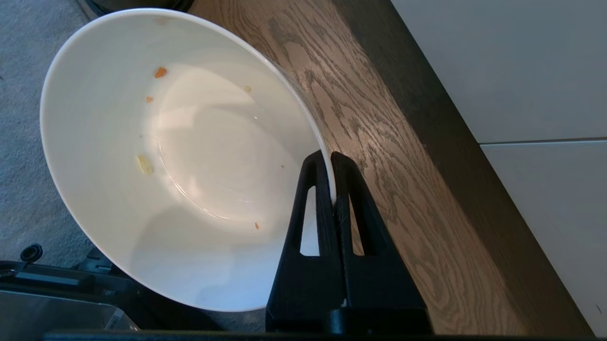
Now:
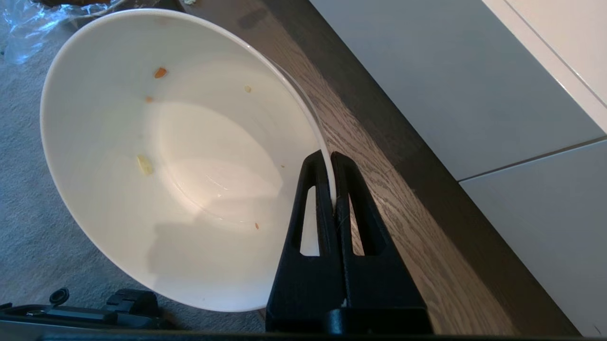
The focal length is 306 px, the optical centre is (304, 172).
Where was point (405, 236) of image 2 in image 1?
[409, 195]
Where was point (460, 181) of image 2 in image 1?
[480, 143]
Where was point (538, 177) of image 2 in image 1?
[589, 158]
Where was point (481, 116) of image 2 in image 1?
[533, 74]
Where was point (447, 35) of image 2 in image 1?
out of view
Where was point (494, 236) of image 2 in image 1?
[504, 200]
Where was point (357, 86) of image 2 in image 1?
[372, 15]
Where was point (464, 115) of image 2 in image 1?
[509, 70]
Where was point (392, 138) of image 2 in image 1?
[407, 83]
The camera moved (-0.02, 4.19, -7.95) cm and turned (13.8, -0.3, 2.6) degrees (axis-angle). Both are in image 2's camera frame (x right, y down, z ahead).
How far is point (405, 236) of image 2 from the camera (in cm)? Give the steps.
In image 1: (409, 195)
Lens distortion: small
Without the rotation = (409, 195) rotated by (-13.8, 0.3, -2.6) degrees = (419, 267)
Parallax in y = 267 - 236 = 31 px
Pixels from centre = 267 - 172 = 95 px
Depth = (focal length * move down - pixels from centre * move ahead) / parallax = (306 * 4.19 - 95 * (-7.95)) / 31 = (1282.14 - (-755.25)) / 31 = 2037.39 / 31 = 65.7 cm
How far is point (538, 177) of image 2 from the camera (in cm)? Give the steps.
In image 1: (589, 158)
Lens distortion: small
Without the rotation = (589, 158) rotated by (-13.8, 0.3, -2.6) degrees = (597, 219)
Parallax in x = 597 - 538 = 59 px
Pixels from centre = 597 - 304 = 293 px
Depth = (focal length * move right - pixels from centre * move ahead) / parallax = (306 * (-0.02) - 293 * (-7.95)) / 59 = (-6.12 - (-2329.35)) / 59 = 2323.23 / 59 = 39.4 cm
